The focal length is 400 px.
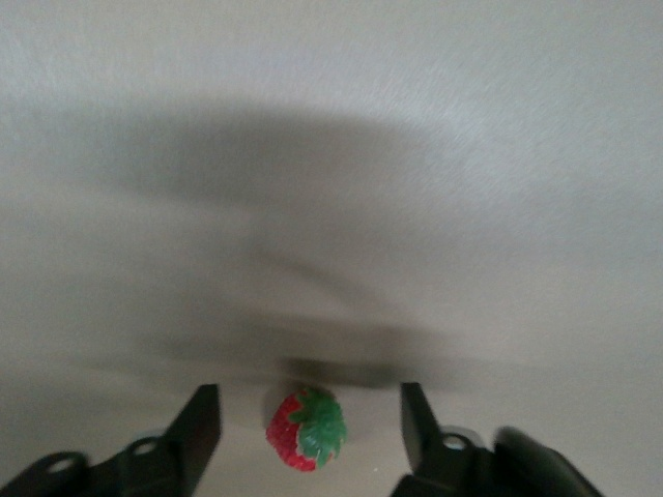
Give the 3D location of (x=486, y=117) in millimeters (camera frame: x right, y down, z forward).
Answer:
(57, -50, 150)

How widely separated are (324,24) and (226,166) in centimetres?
6.4

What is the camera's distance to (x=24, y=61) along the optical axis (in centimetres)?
15.0

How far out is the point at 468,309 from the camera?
0.562ft

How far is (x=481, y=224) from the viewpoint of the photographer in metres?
0.161

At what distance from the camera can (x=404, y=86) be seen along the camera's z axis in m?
0.148

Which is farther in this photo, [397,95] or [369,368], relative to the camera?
[369,368]

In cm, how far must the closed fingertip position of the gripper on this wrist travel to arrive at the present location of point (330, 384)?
2.2

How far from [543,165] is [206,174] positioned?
132 mm

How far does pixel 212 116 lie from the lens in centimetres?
15.3

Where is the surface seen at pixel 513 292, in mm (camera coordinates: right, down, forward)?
(76, 18, 168)

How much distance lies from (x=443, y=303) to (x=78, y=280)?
159 mm

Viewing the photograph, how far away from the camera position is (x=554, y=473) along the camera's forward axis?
9.5 cm

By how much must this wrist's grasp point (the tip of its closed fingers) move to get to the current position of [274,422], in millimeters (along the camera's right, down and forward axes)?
(-15, 14, 7)

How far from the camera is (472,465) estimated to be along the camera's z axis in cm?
10.2

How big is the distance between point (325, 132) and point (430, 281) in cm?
7.4

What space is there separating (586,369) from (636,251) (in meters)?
0.056

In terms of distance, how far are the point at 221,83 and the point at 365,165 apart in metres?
0.062

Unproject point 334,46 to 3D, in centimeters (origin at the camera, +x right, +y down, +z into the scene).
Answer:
(0.0, -7.4, 14.5)

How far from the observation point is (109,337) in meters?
0.180

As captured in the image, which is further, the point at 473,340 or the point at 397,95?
the point at 473,340

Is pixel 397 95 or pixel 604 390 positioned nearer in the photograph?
pixel 397 95

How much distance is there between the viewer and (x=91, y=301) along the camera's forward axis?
176 millimetres

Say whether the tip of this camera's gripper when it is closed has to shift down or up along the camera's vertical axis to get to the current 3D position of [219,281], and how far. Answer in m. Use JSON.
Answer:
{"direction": "up", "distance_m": 0.046}

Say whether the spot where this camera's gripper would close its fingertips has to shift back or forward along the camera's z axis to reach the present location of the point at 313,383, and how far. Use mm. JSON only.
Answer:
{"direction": "forward", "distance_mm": 20}
